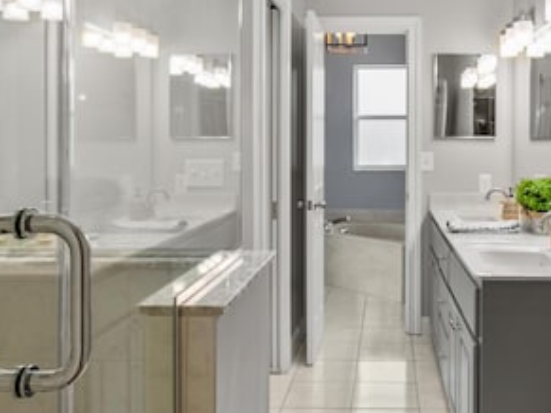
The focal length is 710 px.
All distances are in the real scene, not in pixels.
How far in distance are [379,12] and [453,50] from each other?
56 centimetres

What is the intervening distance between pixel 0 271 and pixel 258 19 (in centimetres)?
246

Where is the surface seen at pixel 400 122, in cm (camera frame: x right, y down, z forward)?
(128, -86, 711)

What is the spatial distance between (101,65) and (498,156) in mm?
3687

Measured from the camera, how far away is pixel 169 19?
1.61 m

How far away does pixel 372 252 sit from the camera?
19.2 ft

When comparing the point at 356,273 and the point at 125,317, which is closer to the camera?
the point at 125,317

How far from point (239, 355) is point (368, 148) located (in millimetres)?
5627

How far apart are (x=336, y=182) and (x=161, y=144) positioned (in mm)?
5693

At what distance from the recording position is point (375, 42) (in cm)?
707

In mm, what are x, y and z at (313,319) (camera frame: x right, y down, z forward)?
(241, 675, 4369)

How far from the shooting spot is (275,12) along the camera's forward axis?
13.2 feet

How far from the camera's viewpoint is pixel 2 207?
110 centimetres

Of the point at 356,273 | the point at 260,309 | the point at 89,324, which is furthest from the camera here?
the point at 356,273

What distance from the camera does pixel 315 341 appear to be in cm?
437

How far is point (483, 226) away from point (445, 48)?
147 centimetres

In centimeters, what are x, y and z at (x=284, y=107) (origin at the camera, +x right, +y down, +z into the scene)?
(6, -58, 409)

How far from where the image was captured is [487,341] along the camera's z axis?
225 cm

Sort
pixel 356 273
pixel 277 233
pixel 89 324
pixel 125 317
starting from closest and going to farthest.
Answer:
pixel 89 324 < pixel 125 317 < pixel 277 233 < pixel 356 273

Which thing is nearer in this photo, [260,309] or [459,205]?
[260,309]

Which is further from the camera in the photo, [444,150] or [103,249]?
[444,150]

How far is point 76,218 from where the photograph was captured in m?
1.26

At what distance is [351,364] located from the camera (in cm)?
418
